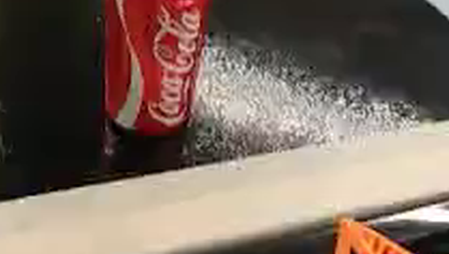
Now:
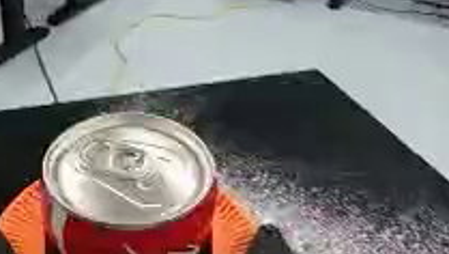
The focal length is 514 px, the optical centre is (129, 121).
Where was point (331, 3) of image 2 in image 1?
out of view
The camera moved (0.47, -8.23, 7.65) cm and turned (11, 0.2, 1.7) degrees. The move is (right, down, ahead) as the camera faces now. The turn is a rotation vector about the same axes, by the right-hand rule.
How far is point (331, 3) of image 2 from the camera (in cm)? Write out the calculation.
In image 1: out of view, so can't triangulate
Estimated depth ≈ 286.6 cm
